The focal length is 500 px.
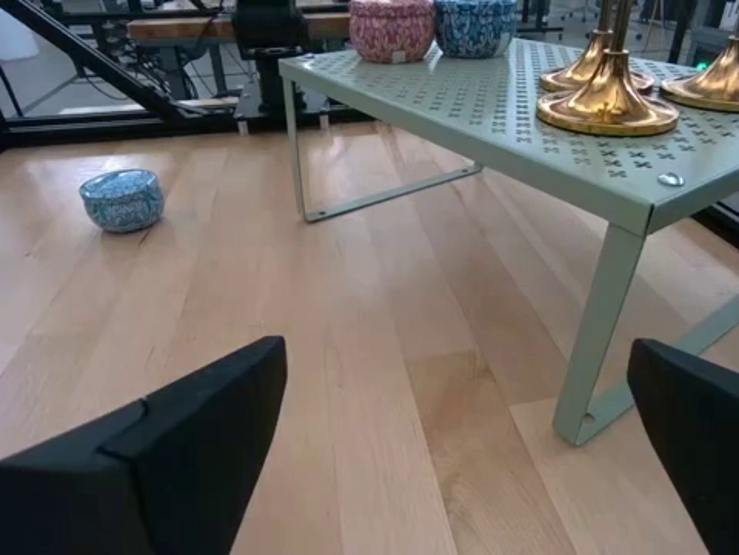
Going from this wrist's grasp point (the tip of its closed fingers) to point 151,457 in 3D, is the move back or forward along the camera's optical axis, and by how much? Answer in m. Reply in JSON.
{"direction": "back", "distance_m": 0.043}

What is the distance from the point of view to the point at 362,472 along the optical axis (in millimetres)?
237

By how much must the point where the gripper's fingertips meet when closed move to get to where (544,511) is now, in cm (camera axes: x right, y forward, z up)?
(5.6, 10.5, -8.4)

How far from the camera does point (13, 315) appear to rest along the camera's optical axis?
36.5 centimetres

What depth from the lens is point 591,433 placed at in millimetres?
242

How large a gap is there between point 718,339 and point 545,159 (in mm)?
199

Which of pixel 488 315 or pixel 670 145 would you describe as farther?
pixel 488 315

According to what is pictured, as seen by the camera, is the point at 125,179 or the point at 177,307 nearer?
the point at 177,307

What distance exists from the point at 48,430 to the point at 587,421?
0.915 feet

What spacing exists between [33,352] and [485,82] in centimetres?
32.8

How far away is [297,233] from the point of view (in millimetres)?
441

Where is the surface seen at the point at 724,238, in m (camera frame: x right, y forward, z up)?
(0.312, 0.410, 0.035)

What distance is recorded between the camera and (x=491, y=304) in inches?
13.41

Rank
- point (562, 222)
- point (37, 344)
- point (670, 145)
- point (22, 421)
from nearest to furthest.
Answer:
point (670, 145)
point (22, 421)
point (37, 344)
point (562, 222)

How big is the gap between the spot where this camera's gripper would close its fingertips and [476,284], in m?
0.26

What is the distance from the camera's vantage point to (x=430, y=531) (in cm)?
21.1

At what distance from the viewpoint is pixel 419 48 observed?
1.188 feet

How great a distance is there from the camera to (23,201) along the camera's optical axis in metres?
0.53

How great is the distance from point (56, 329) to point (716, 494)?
377 millimetres

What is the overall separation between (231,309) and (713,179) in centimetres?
29.2

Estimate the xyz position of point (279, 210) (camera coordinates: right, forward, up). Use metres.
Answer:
(-0.083, 0.481, 0.063)

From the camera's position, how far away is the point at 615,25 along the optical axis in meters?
0.23

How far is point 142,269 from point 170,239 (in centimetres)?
4.8

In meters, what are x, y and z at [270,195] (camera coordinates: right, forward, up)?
(-0.098, 0.514, 0.083)

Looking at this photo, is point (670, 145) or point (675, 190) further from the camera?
point (670, 145)

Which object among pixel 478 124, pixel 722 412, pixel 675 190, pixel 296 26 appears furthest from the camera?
pixel 296 26

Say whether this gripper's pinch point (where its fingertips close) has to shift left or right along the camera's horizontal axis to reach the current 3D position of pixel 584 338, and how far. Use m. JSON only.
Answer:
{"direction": "right", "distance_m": 0.073}
